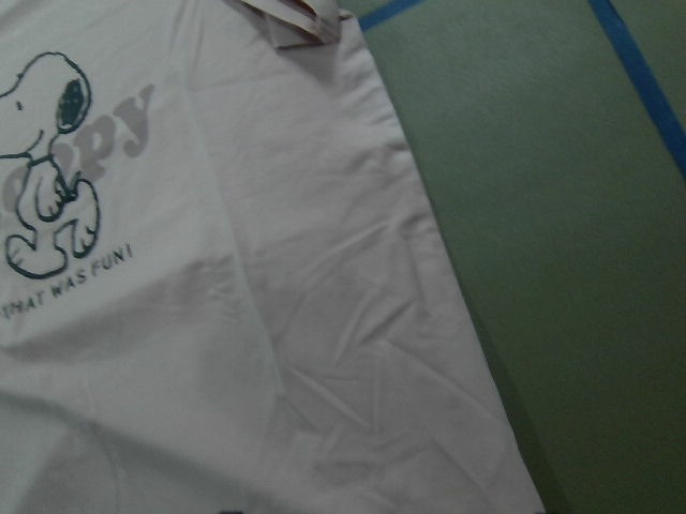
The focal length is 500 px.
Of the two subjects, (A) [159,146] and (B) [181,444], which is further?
(A) [159,146]

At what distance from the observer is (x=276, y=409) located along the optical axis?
27.8 cm

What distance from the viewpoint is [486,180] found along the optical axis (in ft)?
0.854

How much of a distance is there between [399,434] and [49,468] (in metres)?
0.230

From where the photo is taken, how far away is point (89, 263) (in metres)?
0.330

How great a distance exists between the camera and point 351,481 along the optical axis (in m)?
0.259

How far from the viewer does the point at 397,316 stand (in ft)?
0.867

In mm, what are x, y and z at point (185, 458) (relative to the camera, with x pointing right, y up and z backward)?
(-92, -119, -289)

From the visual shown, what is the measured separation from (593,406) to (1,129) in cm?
43.9

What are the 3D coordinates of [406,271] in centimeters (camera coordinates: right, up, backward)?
(3.3, -0.9, -26.6)

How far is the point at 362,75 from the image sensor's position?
28.9 centimetres

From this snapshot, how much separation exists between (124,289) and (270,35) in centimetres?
18.6

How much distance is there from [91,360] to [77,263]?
0.217 ft

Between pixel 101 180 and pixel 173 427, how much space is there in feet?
0.565

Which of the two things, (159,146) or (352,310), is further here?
(159,146)

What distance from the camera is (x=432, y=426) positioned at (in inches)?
9.86

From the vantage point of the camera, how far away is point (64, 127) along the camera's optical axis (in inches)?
14.04

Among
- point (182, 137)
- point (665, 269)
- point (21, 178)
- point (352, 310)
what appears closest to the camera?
point (665, 269)

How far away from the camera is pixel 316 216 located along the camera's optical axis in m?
0.287

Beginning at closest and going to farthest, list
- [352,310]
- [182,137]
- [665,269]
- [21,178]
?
[665,269] < [352,310] < [182,137] < [21,178]

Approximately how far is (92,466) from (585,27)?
379mm

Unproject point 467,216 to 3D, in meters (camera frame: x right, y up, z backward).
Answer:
(0.065, 0.020, -0.261)
